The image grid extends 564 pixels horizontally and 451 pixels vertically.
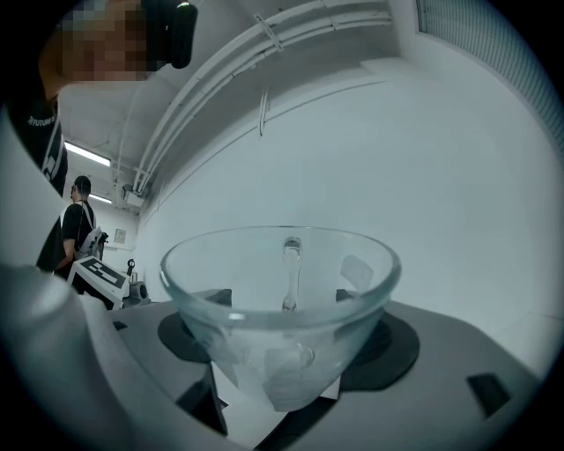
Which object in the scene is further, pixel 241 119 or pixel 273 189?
pixel 241 119

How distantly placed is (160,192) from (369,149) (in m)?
3.258

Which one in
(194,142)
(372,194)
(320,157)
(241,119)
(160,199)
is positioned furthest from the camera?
(160,199)

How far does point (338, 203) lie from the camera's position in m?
0.463

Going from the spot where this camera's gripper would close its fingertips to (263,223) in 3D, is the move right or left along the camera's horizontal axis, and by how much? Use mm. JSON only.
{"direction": "left", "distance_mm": 78}

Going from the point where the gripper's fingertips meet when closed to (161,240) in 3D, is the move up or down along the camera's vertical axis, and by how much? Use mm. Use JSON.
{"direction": "down", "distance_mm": 131}

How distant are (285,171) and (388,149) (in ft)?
1.513

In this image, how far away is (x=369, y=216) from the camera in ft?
1.315

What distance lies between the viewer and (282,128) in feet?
2.333

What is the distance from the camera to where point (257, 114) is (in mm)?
950

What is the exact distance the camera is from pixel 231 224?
28.24 inches

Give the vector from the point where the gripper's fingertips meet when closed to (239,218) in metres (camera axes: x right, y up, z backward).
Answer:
(-0.226, 0.096, -0.590)

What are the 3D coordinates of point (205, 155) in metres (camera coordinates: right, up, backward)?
(-0.799, 0.737, -1.182)

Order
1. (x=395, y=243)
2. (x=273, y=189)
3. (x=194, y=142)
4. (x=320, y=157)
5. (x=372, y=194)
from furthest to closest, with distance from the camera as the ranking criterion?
(x=194, y=142) → (x=273, y=189) → (x=320, y=157) → (x=372, y=194) → (x=395, y=243)

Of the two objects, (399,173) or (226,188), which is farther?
(226,188)

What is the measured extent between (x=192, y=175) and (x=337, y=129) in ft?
4.709

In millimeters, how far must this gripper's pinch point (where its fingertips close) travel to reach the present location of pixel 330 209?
426

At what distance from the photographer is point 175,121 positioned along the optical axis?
3.509 ft

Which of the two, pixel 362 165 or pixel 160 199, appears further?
pixel 160 199

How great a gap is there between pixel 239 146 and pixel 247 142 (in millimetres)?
78

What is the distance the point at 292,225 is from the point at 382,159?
443 millimetres

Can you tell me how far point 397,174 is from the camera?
37.2cm

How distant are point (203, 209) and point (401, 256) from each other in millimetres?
1165

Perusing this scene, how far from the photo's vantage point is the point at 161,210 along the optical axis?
169.4cm

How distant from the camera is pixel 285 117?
725 millimetres

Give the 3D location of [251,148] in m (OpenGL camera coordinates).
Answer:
(-0.206, 0.520, -0.805)

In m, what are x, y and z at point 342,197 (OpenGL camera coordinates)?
(0.221, 0.104, -0.461)
